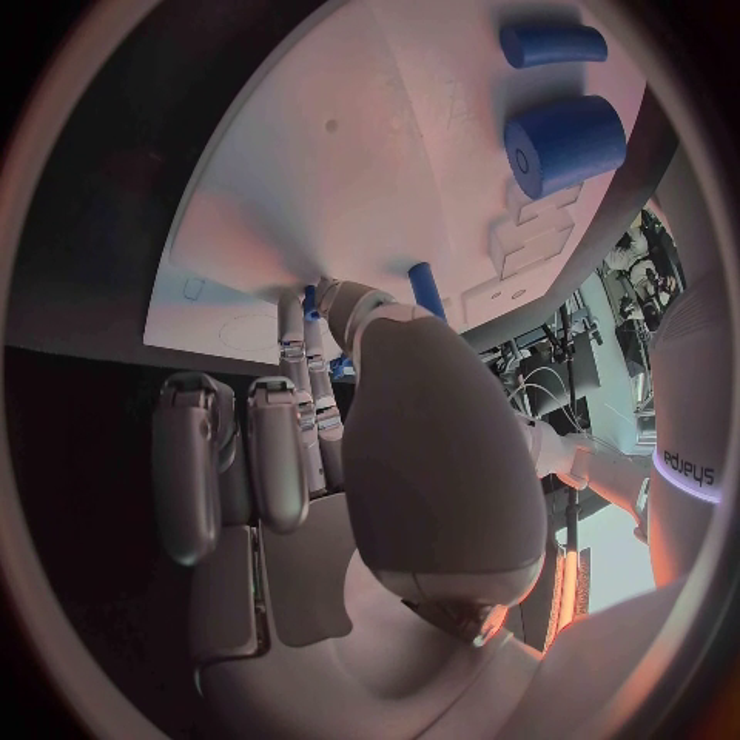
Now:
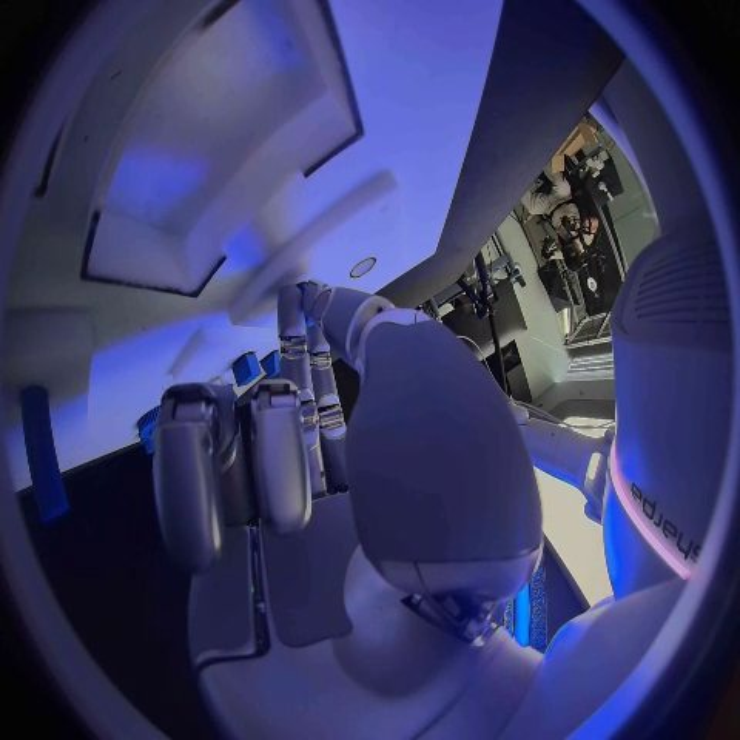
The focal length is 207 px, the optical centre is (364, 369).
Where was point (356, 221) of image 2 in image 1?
[531, 272]
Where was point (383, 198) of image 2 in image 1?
[543, 264]
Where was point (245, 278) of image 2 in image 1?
[486, 281]
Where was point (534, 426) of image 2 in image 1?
[599, 456]
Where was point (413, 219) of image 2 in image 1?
[544, 274]
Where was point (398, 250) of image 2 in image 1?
[531, 289]
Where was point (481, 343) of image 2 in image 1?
[556, 391]
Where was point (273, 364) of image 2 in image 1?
hidden
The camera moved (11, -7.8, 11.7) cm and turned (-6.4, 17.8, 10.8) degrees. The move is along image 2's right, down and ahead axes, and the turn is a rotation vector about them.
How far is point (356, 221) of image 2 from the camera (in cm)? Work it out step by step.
Same point in image 1: (531, 272)
Lens distortion: too large to triangulate
Estimated depth ≈ 9.7 cm
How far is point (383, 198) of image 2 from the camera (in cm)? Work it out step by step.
Same point in image 1: (543, 264)
Lens distortion: too large to triangulate
Estimated depth ≈ 9.1 cm
